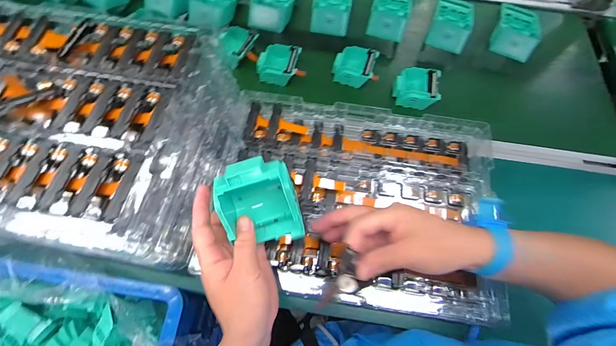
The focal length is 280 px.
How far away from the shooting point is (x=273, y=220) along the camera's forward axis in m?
0.292

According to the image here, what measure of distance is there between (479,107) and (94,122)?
0.835 meters

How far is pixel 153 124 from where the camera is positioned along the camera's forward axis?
11.96 inches

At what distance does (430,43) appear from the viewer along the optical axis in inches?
25.31

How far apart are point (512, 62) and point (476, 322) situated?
1.901 ft

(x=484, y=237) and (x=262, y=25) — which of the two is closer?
(x=484, y=237)

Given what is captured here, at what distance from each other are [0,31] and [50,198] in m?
0.259

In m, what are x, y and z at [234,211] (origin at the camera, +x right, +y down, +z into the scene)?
(-0.076, 0.040, 0.297)

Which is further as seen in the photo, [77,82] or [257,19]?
[257,19]

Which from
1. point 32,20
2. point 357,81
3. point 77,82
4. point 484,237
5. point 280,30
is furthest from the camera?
point 280,30

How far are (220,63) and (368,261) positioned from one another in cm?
31.3

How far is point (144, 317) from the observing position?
0.478 meters

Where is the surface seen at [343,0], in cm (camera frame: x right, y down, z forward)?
(8.6, -41.9, 68.2)

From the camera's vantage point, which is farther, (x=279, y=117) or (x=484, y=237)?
(x=279, y=117)

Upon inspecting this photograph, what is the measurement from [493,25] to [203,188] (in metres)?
0.760

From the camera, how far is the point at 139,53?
1.136ft

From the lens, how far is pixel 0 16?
369 millimetres

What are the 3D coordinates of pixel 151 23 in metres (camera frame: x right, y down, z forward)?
(-0.197, -0.188, 0.357)

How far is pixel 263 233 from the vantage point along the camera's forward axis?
289mm

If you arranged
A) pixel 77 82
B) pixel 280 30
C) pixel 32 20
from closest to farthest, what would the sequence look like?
pixel 77 82 < pixel 32 20 < pixel 280 30

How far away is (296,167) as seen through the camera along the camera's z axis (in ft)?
1.371

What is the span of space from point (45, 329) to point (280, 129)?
1.566 feet

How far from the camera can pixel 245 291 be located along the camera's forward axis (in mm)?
254
